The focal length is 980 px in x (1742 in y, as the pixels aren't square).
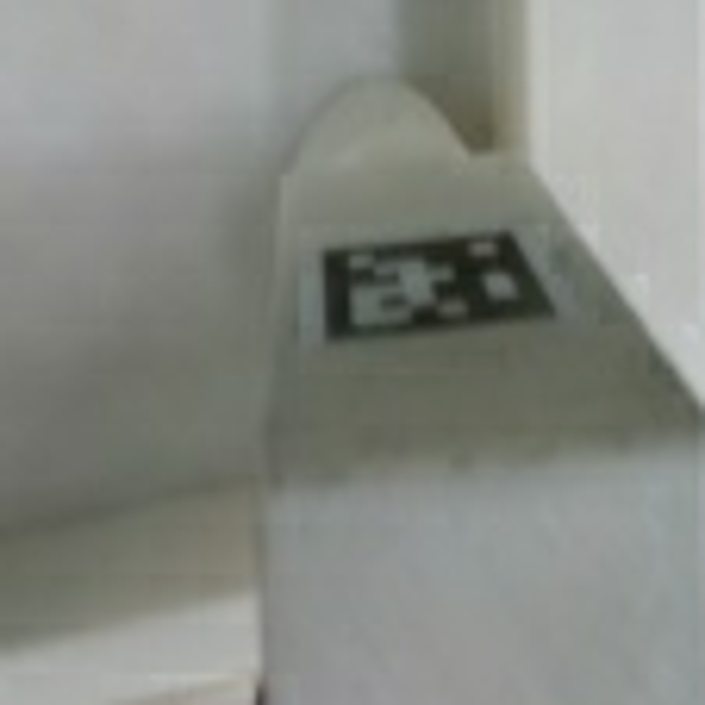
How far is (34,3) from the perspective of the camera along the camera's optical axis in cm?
14.9

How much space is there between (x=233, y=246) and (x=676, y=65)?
2.73 inches

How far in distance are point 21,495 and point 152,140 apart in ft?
0.126

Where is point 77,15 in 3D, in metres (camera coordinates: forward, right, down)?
(0.150, -0.041, -0.029)

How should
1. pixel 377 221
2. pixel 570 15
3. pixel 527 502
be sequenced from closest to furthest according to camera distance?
pixel 527 502
pixel 377 221
pixel 570 15

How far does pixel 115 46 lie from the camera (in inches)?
5.96

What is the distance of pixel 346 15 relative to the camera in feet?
0.503

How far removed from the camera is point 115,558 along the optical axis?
0.153 meters

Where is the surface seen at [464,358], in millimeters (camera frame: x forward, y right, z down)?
(68, 8, 0)

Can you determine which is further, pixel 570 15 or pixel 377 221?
pixel 570 15

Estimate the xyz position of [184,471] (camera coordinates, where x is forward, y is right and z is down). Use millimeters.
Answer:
(163, -27, 11)

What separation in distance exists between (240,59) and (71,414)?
1.64 inches

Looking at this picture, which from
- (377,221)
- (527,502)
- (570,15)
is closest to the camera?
(527,502)

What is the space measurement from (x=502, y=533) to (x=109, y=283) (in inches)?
4.30

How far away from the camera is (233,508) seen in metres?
0.158

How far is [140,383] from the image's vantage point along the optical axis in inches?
6.29

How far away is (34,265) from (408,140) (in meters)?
0.060

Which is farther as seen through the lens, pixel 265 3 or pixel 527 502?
pixel 265 3

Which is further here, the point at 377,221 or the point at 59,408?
the point at 59,408

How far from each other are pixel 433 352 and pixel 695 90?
78 millimetres

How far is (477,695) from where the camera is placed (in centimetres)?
6.1

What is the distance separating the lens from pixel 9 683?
139 millimetres

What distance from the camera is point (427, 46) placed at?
0.508 feet
